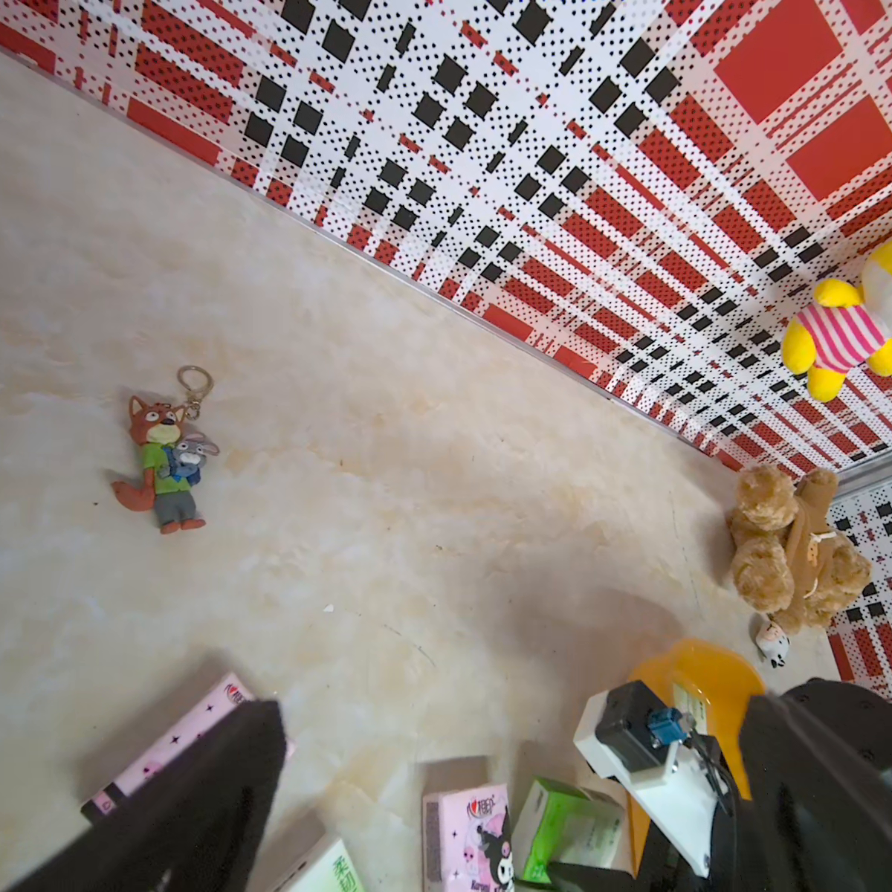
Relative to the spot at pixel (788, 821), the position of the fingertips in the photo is higher.
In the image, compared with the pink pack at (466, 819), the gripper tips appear higher.
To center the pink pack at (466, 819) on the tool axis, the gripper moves 27 millimeters to the left and 249 millimeters down.
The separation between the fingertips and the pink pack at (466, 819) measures 276 millimeters.
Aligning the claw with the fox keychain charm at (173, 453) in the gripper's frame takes 201 millimeters to the left and 54 millimeters down.
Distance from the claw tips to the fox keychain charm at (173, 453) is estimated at 290 millimeters.
